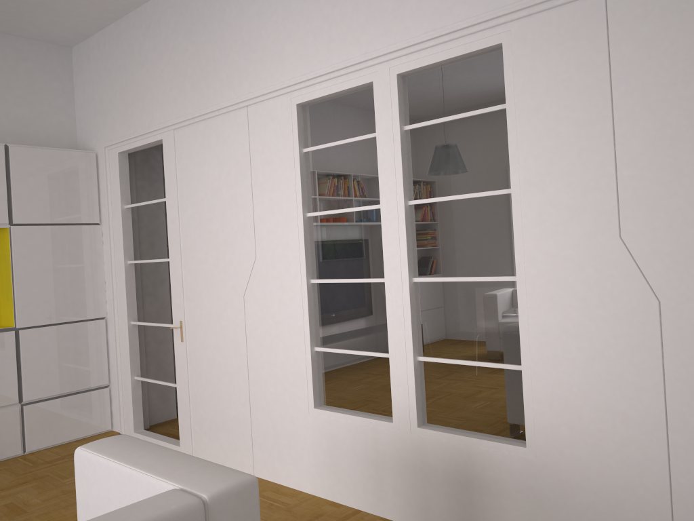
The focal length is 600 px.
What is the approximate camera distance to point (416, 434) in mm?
3128

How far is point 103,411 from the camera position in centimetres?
526

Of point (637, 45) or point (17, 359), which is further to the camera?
point (17, 359)

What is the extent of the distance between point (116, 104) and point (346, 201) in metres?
2.71

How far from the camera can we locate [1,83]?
513 cm

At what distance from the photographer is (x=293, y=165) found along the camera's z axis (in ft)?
12.0

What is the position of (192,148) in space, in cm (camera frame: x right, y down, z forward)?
(-112, -72, 436)

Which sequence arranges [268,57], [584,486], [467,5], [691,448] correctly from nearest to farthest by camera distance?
[691,448]
[584,486]
[467,5]
[268,57]

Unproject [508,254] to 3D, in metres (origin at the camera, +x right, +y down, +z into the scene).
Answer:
(0.75, 0.03, 2.79)

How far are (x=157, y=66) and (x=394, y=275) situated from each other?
272 centimetres

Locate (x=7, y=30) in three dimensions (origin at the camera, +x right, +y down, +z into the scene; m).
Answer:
(-2.88, -1.84, 5.10)

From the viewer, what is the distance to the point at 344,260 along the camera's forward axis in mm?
3478

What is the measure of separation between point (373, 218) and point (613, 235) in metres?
1.30

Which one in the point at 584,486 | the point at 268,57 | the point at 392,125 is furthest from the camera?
the point at 268,57

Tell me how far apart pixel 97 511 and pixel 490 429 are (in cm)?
176

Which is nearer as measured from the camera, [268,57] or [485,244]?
[485,244]

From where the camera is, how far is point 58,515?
11.7 ft

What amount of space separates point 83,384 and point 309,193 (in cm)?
293

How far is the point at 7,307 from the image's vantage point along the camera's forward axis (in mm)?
4860

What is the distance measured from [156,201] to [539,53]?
127 inches

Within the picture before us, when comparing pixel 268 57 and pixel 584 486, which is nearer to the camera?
pixel 584 486

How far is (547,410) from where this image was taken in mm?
2649

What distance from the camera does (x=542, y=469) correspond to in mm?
2674
